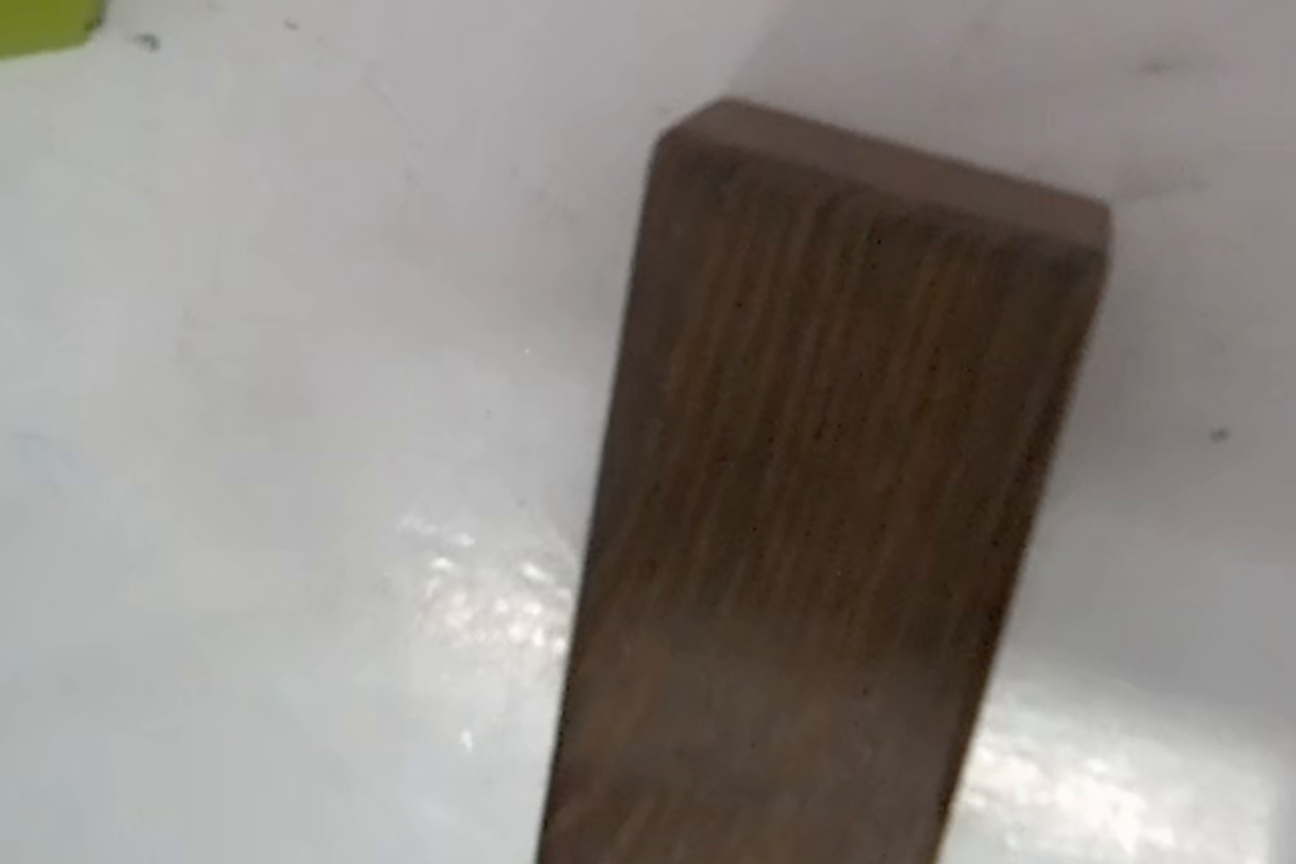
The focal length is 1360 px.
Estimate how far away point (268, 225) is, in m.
0.112
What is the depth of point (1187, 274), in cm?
9.5
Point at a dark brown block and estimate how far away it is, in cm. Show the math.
Pixel: (823, 557)
Edge pixels: (595, 502), (1005, 622)
Size in the image = √((1005 - 595)² + (622 - 502)²) = 427 px
Actual size ≈ 2.9 cm
Depth = focal length · actual size / size in the image = 1360 · 2.9 / 427 = 9.2 cm
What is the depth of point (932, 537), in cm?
8.8
